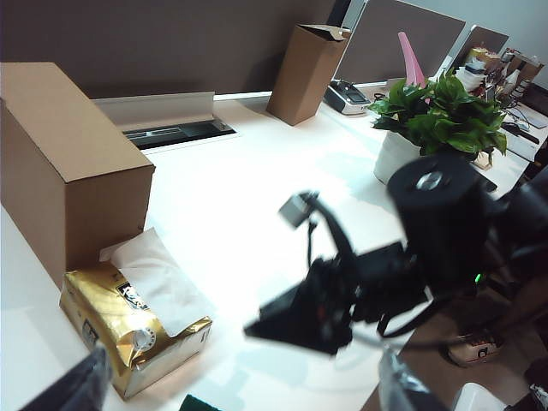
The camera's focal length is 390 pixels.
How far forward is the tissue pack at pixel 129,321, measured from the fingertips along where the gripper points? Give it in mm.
About 219 mm, forward only.
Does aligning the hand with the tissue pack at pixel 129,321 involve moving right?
no
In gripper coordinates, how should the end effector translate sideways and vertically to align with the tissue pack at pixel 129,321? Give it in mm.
It's 144 mm to the left and 209 mm down in the gripper's frame.
